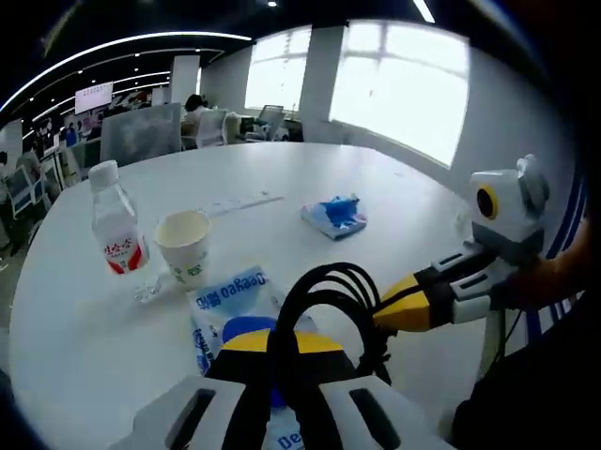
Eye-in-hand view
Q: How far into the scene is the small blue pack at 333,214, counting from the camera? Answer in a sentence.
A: The scene depth at the small blue pack at 333,214 is 39.7 cm.
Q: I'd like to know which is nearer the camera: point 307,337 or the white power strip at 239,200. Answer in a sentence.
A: Out of point 307,337 and the white power strip at 239,200, closest to the camera is point 307,337.
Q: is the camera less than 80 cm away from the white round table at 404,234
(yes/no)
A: yes
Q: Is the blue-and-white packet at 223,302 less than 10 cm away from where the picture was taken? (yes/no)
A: no
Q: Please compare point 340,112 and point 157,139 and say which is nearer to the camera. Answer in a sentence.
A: Looking at point 340,112 and point 157,139, what sits nearer the lens is point 157,139.
